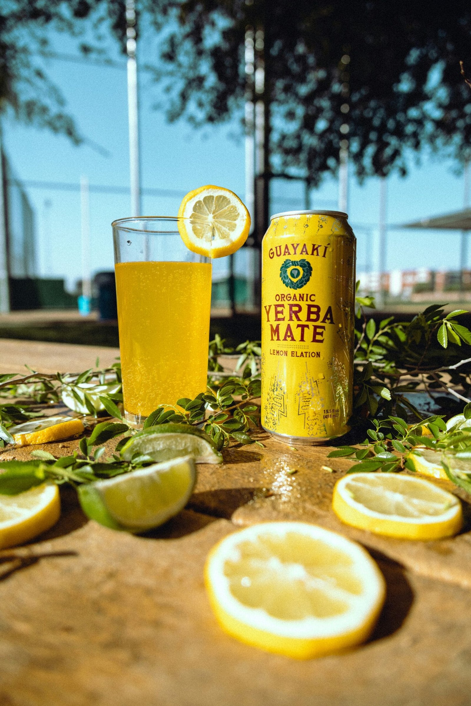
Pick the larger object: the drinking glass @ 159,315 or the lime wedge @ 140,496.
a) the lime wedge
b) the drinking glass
b)

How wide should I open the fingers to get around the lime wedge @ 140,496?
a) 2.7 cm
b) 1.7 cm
a)

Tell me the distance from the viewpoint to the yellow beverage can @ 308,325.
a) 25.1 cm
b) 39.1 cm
b)

